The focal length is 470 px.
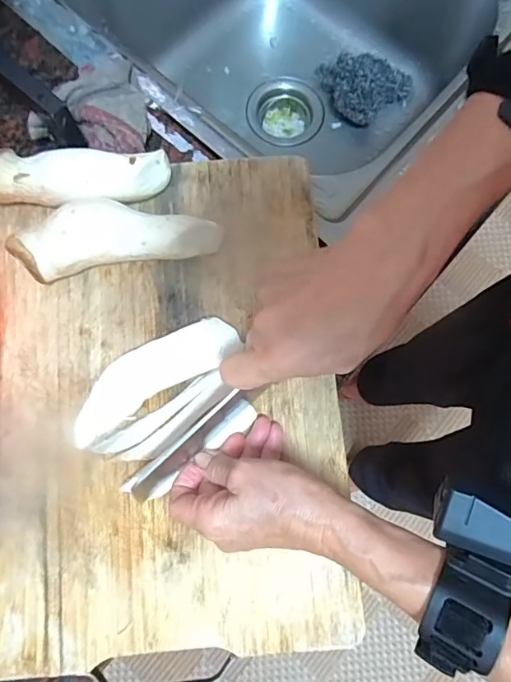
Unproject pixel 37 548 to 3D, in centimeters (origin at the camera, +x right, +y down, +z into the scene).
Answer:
(-16.2, 15.4, 34.9)

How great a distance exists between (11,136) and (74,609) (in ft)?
1.343

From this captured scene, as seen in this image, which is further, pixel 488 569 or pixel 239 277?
pixel 239 277

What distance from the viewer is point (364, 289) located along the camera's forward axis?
246mm

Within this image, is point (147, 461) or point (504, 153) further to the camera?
point (147, 461)

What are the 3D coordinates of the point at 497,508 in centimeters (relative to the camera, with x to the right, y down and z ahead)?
(12.2, 8.4, 24.1)

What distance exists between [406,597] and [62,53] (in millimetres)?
533

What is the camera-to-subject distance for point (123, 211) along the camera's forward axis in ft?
1.163

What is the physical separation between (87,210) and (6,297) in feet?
0.350

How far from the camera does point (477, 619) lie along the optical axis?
0.770 ft

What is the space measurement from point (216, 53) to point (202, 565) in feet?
2.386

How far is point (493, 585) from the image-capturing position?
24.4 cm

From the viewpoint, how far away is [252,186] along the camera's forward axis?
40.8 cm

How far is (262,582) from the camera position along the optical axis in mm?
351

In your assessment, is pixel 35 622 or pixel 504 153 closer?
pixel 504 153

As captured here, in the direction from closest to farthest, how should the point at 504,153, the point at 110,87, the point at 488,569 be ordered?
the point at 504,153 → the point at 488,569 → the point at 110,87

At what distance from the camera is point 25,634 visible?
0.338 metres

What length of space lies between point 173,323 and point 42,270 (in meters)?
0.107

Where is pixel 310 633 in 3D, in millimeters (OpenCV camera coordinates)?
(40, 211, 342)

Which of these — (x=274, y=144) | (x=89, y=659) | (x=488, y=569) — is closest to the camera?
(x=488, y=569)

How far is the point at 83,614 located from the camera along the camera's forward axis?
0.343 metres

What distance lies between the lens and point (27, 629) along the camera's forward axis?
33.8 cm

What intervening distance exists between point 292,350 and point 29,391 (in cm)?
22.8
